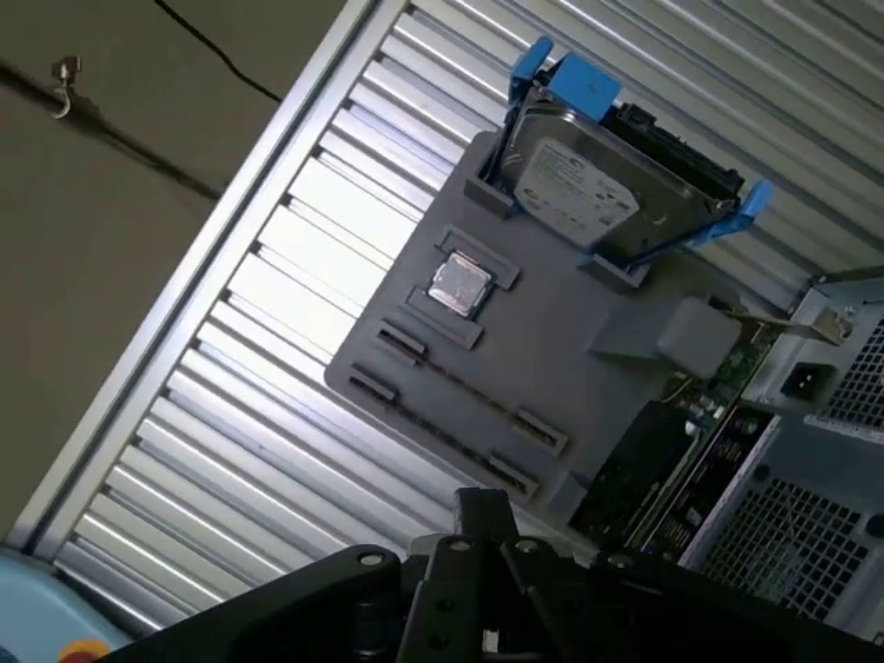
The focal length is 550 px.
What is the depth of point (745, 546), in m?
0.288
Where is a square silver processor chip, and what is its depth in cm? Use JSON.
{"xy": [462, 283], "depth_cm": 35.9}
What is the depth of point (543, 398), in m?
0.371
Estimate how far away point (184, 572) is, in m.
0.376
